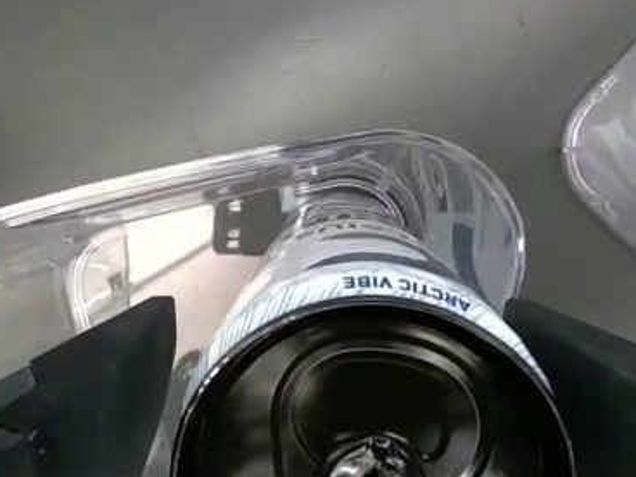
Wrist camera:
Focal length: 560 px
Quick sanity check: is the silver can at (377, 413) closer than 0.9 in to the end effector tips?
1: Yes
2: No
2
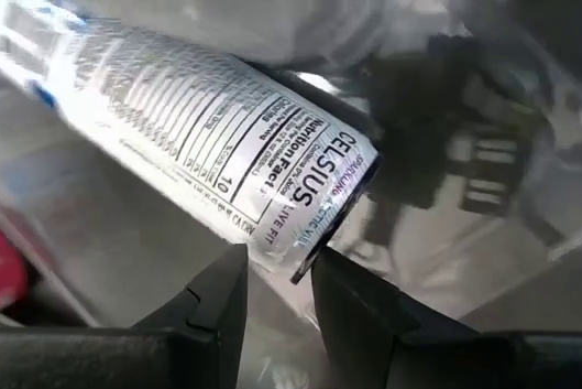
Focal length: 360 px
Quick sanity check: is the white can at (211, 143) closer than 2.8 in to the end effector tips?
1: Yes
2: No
1
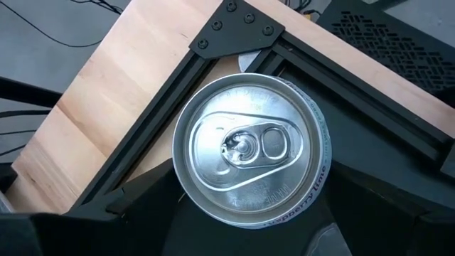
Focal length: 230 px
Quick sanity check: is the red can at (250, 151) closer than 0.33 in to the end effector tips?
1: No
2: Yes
1
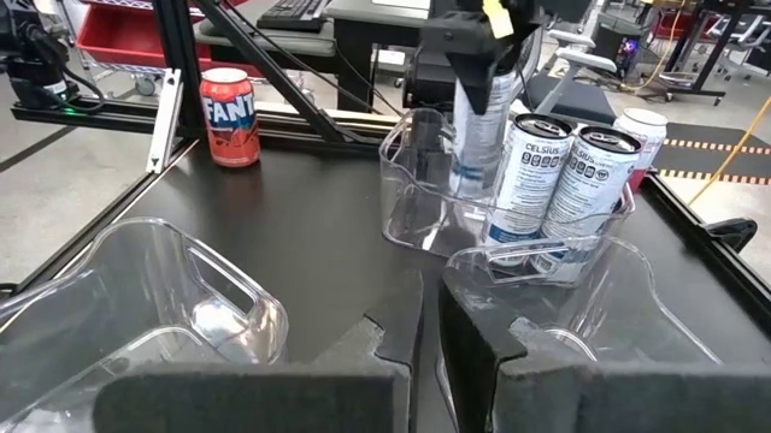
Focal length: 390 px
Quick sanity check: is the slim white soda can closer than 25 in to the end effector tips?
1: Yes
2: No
1
